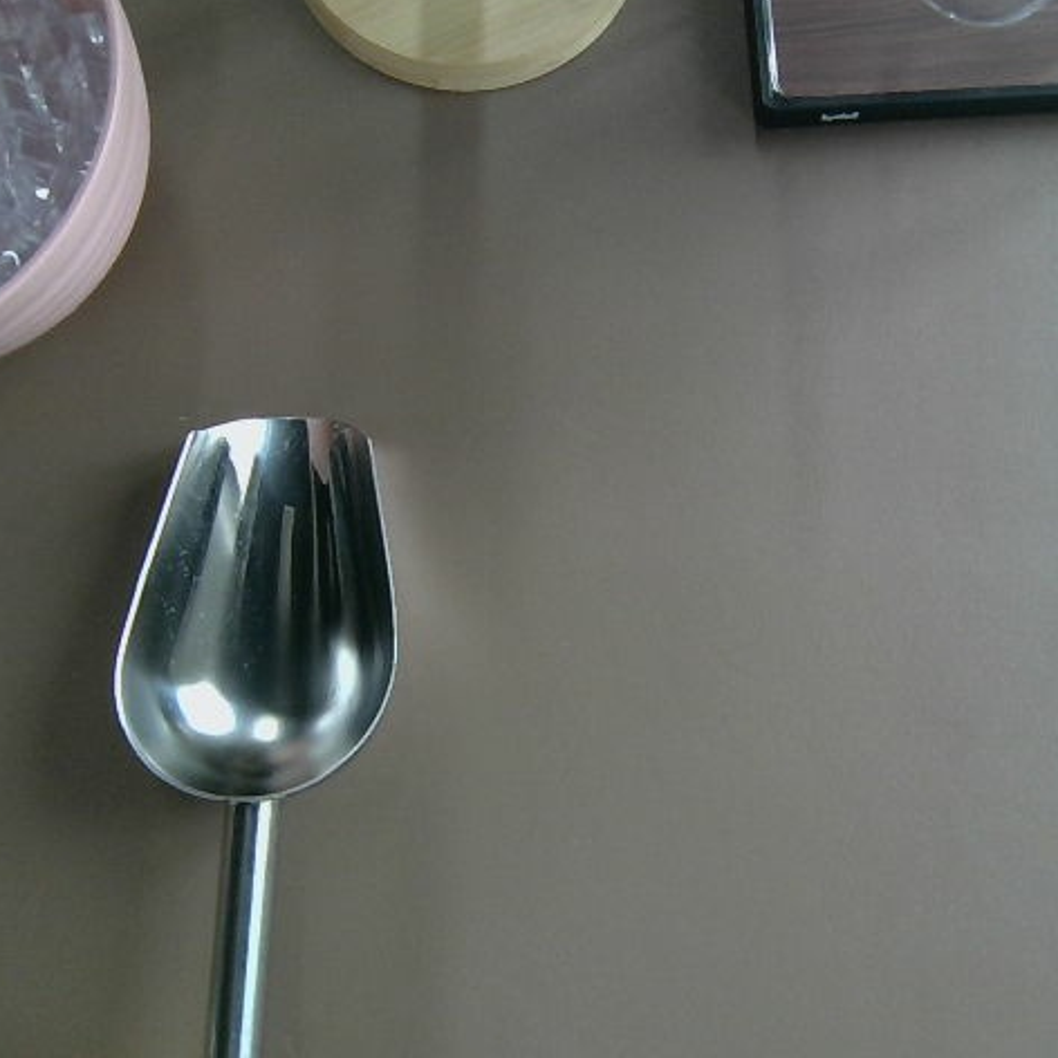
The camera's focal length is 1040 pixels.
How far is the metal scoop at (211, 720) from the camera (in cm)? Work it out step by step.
Actual size ≈ 8.4 cm
Opposite edges: (117, 692), (347, 761)
Apparent size = √((347 - 117)² + (761 - 692)²) = 240 px
Depth = focal length · actual size / apparent size = 1040 · 8.4 / 240 = 36.4 cm
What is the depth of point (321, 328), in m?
0.422
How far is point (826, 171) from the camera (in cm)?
44.0
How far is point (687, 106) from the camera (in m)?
0.440
